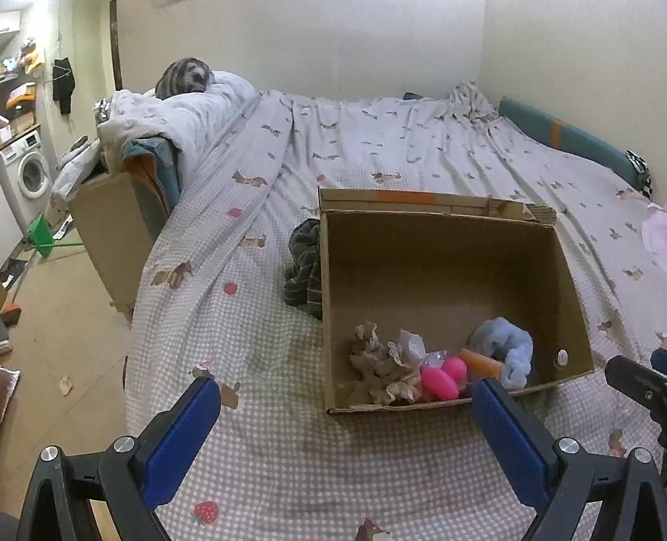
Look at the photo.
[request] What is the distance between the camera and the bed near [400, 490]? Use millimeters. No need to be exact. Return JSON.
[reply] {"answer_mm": 224}
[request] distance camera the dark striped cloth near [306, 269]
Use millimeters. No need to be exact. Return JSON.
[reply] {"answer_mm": 396}
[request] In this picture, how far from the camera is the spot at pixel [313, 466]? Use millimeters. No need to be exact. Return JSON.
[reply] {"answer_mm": 236}
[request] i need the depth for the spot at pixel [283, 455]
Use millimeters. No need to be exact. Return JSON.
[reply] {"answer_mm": 245}
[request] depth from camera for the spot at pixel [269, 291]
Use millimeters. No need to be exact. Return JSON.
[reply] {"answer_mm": 427}
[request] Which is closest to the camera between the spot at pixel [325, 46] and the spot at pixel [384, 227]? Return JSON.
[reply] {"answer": "spot at pixel [384, 227]"}
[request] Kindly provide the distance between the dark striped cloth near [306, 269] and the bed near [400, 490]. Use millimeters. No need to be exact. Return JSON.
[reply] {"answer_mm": 281}
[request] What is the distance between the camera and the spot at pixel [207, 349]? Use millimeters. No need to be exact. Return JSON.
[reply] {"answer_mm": 343}
